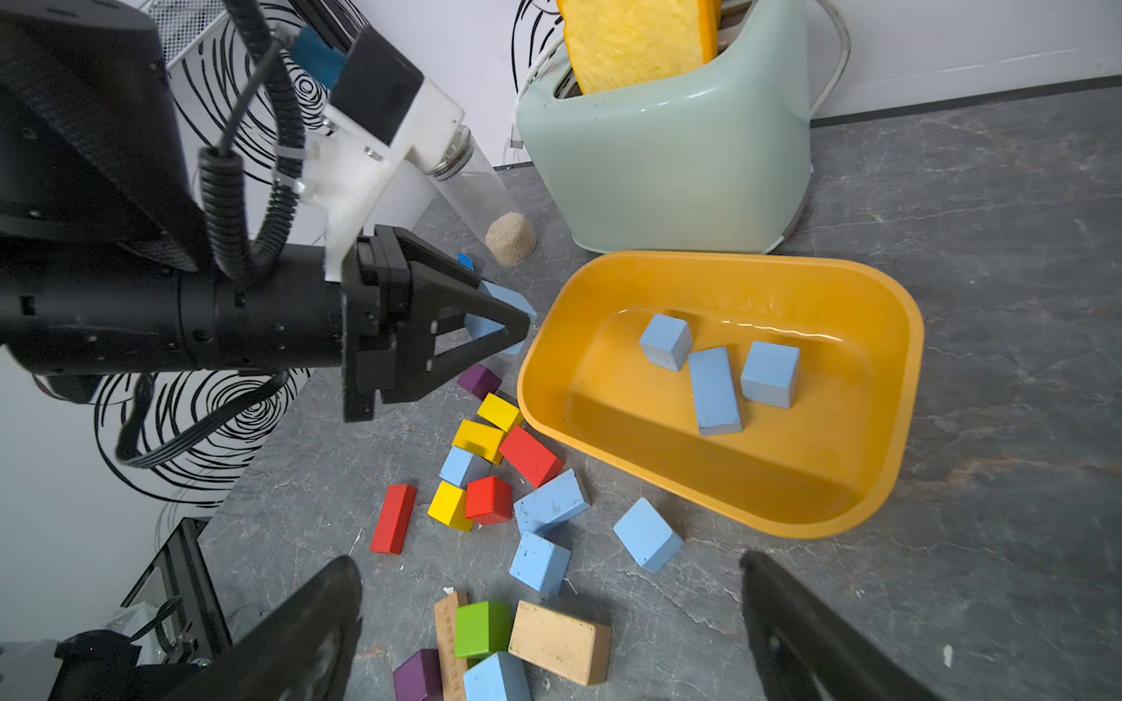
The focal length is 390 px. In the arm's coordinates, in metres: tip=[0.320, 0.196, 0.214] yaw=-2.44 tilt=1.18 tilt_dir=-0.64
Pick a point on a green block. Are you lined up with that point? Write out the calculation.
Green block: pixel (485, 621)
Spot straight below the gripper: (710, 636)
Gap right in the picture ~ -0.147 m
Gap up in the picture ~ 0.009 m
Picture right, in the arm's axes = (cos(yaw), sin(yaw)) = (cos(-2.44), sin(-2.44)) = (-0.764, -0.645)
Picture up, in the arm's axes = (-sin(yaw), cos(yaw)) = (0.645, -0.764)
Move = gap right * picture right + gap up * picture up = -0.147 * (-0.764, -0.645) + 0.009 * (0.645, -0.764) = (0.118, 0.088) m
New position = tip + move = (0.320, 0.196) + (0.118, 0.088) = (0.438, 0.284) m
Distance to move = sqrt(0.118**2 + 0.088**2) = 0.147 m
Lined up (within 0.02 m)? 0.147 >= 0.02, so no
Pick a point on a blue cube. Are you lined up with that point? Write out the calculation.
Blue cube: pixel (539, 565)
Spot straight below the gripper: (710, 636)
Gap right in the picture ~ -0.103 m
Gap up in the picture ~ 0.040 m
Picture right, in the arm's axes = (cos(yaw), sin(yaw)) = (cos(-2.44), sin(-2.44)) = (-0.764, -0.645)
Picture up, in the arm's axes = (-sin(yaw), cos(yaw)) = (0.645, -0.764)
Move = gap right * picture right + gap up * picture up = -0.103 * (-0.764, -0.645) + 0.040 * (0.645, -0.764) = (0.104, 0.036) m
New position = tip + move = (0.320, 0.196) + (0.104, 0.036) = (0.424, 0.232) m
Distance to move = sqrt(0.104**2 + 0.036**2) = 0.110 m
Lined up (within 0.02 m)? 0.110 >= 0.02, so no
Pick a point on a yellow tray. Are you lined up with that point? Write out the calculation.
Yellow tray: pixel (800, 475)
Spot straight below the gripper: (710, 636)
Gap right in the picture ~ 0.075 m
Gap up in the picture ~ 0.078 m
Picture right, in the arm's axes = (cos(yaw), sin(yaw)) = (cos(-2.44), sin(-2.44)) = (-0.764, -0.645)
Picture up, in the arm's axes = (-sin(yaw), cos(yaw)) = (0.645, -0.764)
Move = gap right * picture right + gap up * picture up = 0.075 * (-0.764, -0.645) + 0.078 * (0.645, -0.764) = (-0.007, -0.108) m
New position = tip + move = (0.320, 0.196) + (-0.007, -0.108) = (0.313, 0.088) m
Distance to move = sqrt((-0.007)**2 + (-0.108)**2) = 0.108 m
Lined up (within 0.02 m)? 0.108 >= 0.02, so no
